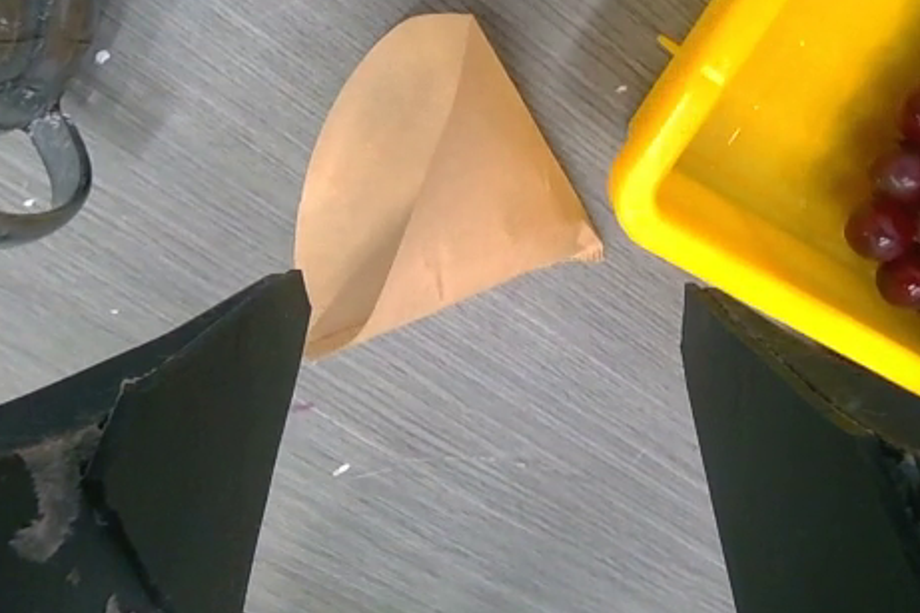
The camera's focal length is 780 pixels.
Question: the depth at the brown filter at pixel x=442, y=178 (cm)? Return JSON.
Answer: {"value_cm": 27.2}

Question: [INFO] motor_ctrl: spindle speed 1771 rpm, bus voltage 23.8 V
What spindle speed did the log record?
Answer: 1771 rpm

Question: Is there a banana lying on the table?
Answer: No, there isn't.

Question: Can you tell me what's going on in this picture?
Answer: Two dark gripper fingers reach over a grey streaked surface holding a folded brown paper filter, a yellow tray with dark red grapes, and part of a glassy object with a handle.

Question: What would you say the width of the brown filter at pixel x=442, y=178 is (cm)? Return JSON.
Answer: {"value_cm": 9.1}

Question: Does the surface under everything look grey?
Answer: Yes, it does.

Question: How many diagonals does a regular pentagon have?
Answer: A regular pentagon has five diagonals.

